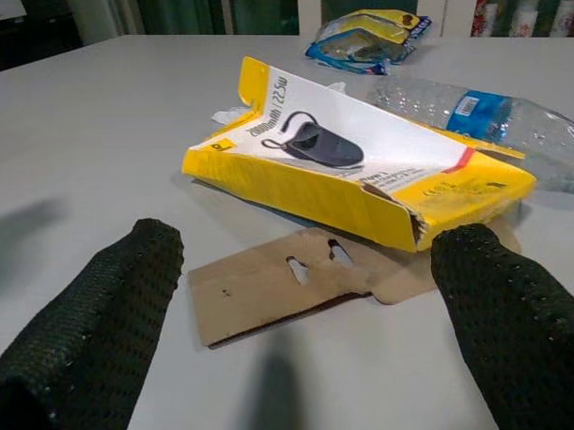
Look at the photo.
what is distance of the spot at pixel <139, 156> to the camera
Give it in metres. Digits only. 0.306
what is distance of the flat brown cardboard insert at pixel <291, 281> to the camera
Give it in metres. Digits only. 0.177
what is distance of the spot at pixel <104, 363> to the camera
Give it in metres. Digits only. 0.062
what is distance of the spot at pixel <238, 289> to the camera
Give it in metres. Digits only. 0.176
